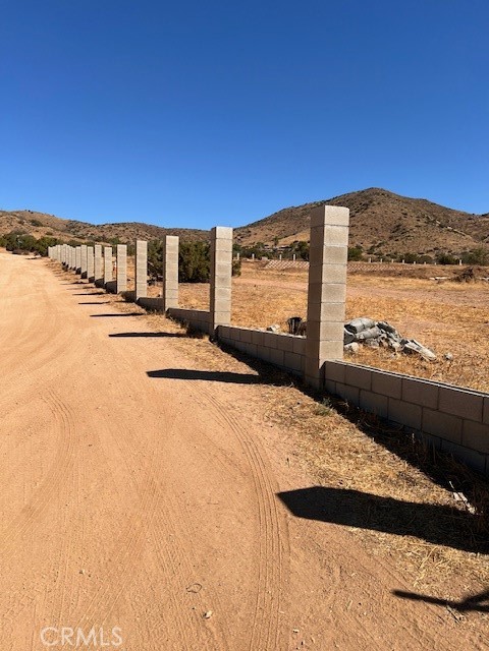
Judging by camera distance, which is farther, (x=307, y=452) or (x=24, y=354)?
(x=24, y=354)

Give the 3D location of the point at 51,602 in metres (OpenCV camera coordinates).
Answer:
(-1.17, 1.68, 3.02)

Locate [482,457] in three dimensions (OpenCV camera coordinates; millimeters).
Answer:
(2364, 1311, 4941)

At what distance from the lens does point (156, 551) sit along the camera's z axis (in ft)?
11.7

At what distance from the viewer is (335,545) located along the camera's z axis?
371 centimetres

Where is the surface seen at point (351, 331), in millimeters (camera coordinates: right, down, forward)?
(2397, 125, 11086)

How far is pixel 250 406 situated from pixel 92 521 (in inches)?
139

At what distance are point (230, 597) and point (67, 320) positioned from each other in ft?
46.5

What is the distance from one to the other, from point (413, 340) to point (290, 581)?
29.8ft

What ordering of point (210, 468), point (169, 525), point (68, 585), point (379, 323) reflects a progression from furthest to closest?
1. point (379, 323)
2. point (210, 468)
3. point (169, 525)
4. point (68, 585)

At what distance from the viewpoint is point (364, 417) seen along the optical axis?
6551 millimetres

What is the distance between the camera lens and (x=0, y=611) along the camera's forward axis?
9.62 feet

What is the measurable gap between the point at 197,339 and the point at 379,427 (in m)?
7.40

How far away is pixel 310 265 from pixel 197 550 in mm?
5548

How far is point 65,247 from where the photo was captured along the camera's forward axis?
50.7 meters

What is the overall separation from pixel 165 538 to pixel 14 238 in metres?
78.8

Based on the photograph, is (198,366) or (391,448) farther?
(198,366)

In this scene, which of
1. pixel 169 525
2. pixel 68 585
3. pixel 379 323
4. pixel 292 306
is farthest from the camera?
pixel 292 306

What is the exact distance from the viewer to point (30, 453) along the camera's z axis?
5.28m

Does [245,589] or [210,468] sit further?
[210,468]

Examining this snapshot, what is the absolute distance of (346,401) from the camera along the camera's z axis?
7.24m

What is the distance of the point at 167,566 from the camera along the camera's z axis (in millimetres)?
3404

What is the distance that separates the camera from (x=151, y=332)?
46.2 ft
